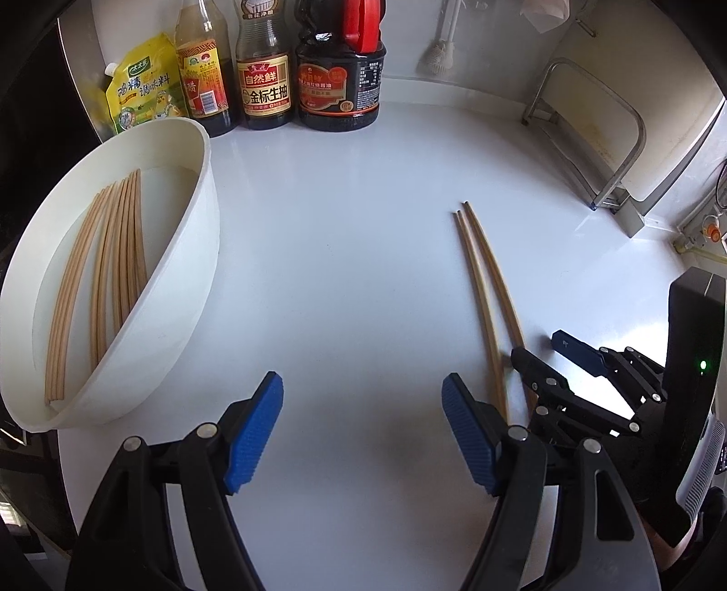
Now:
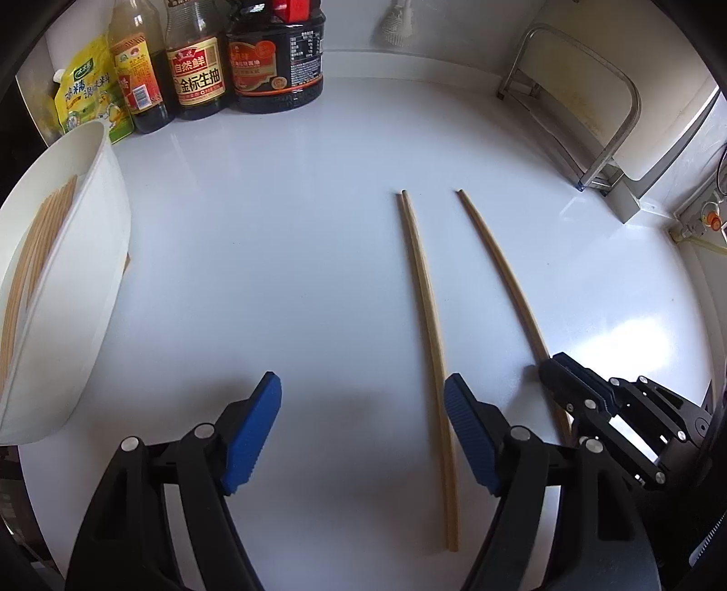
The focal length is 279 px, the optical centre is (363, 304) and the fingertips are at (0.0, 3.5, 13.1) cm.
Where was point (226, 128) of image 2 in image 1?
[290, 141]
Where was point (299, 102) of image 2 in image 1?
[359, 123]
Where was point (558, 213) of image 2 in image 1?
[571, 231]
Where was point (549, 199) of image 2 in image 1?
[564, 218]
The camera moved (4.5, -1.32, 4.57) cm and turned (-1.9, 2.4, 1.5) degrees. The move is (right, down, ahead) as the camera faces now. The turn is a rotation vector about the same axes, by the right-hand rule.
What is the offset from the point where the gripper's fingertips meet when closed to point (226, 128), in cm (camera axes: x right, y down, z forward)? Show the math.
Match in image 1: (290, 141)
Lens distortion: too large to triangulate
Depth: about 21.5 cm
Right of the camera: about -13.8 cm
Down from the camera: about -17.8 cm
From the fingertips = (right, down, depth) - fingertips = (-13.8, -17.8, 21.5) - (0.0, 3.5, 13.1) = (-13.8, -21.3, 8.4) cm
Is that point where the fingertips would close? no
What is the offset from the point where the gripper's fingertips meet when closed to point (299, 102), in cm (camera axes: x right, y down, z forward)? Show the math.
Match in image 1: (359, 123)
Lens distortion: too large to triangulate
Depth: about 22.6 cm
Right of the camera: about -6.6 cm
Down from the camera: about -20.9 cm
From the fingertips = (right, down, depth) - fingertips = (-6.6, -20.9, 22.6) - (0.0, 3.5, 13.1) = (-6.6, -24.4, 9.5) cm
Is that point where the fingertips would close? no
